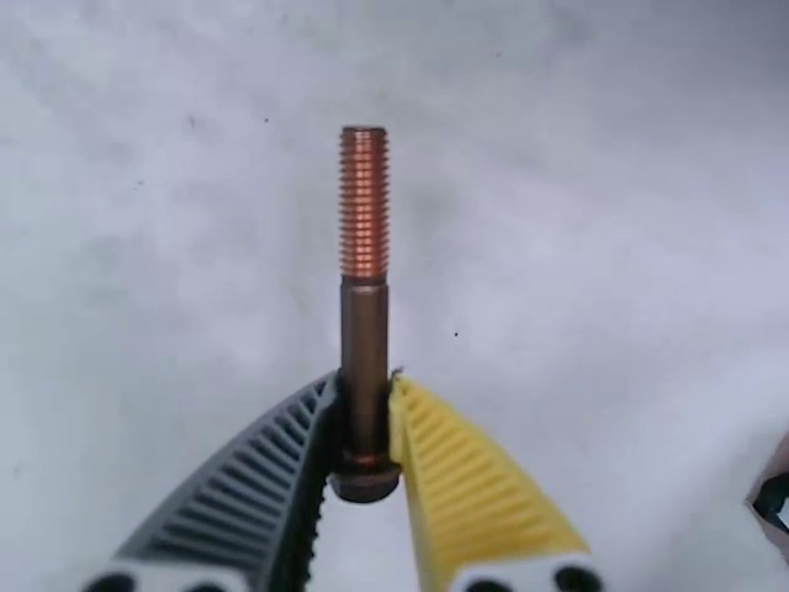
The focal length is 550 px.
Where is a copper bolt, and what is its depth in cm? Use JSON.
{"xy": [364, 296], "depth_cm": 10.9}
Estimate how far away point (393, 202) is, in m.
0.154
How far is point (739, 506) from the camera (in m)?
0.204
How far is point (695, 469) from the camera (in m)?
0.196
